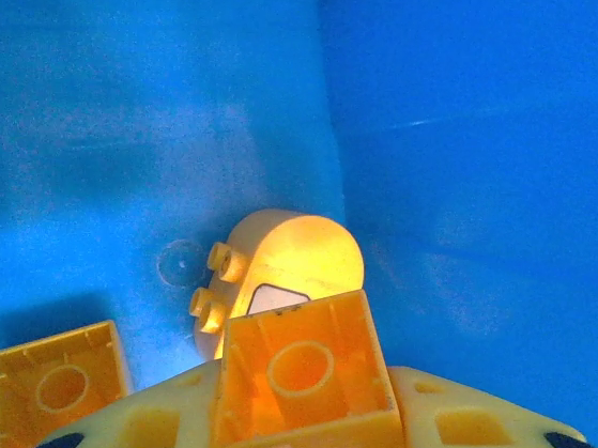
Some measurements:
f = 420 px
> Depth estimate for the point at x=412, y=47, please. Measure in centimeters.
11.8 cm.
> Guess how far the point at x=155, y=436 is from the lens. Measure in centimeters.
6.7 cm.
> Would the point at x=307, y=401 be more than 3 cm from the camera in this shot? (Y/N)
Y.
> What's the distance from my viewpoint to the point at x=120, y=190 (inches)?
5.2 in.
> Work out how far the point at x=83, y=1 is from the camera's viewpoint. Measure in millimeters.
121 mm.
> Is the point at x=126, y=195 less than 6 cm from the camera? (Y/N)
N.
